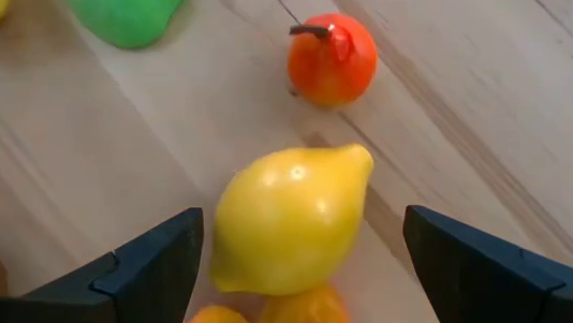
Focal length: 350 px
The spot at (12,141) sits 140 mm from the camera.
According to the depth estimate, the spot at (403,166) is 134 mm from the camera.
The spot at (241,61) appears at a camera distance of 137 mm.
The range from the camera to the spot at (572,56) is 132 mm.
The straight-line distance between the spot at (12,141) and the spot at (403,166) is 159 mm.
